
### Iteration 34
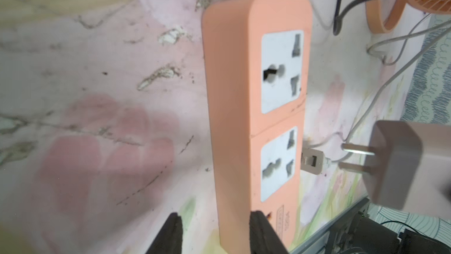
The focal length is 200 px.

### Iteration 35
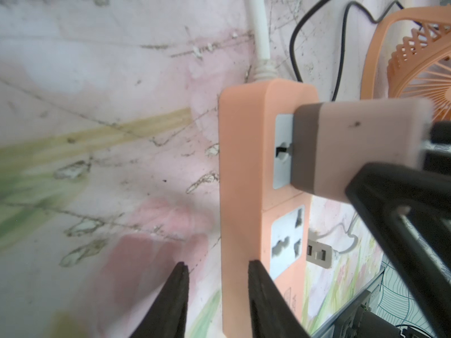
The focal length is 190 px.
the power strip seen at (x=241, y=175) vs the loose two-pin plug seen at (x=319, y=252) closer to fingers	power strip
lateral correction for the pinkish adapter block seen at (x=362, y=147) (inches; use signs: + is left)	-2
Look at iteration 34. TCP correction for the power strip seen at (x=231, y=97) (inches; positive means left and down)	[+0, -2]
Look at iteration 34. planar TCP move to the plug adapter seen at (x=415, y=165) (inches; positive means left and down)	[-4, -1]
